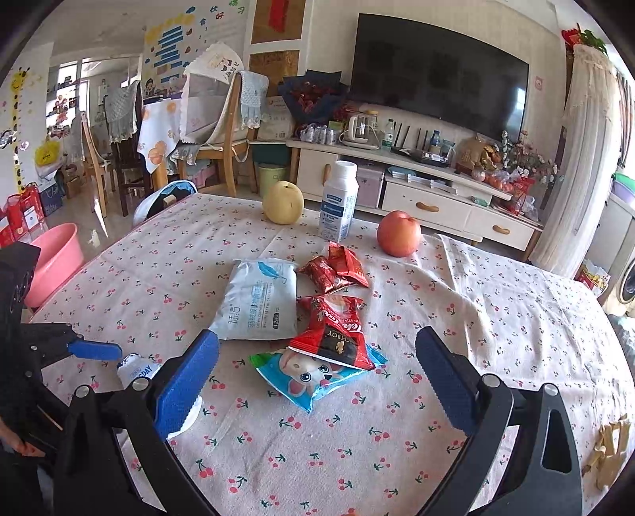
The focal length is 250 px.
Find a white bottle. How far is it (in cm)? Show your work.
Position in the image: (338, 204)
Edges: (322, 199), (355, 203)
Apparent span = √((355 − 322)² + (203 − 199)²) = 33 px
Actual span ≈ 5.5 cm
Depth = focal length × actual span / apparent span = 250 × 5.5 / 33 = 41.7 cm
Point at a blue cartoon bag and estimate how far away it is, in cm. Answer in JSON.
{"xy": [313, 377], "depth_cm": 18.8}
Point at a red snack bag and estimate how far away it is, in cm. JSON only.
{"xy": [332, 333], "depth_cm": 21.4}
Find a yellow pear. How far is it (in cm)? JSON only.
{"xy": [283, 201], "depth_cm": 42.7}
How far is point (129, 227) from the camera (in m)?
1.275
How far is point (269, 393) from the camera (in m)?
0.199
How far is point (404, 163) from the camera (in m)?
1.281
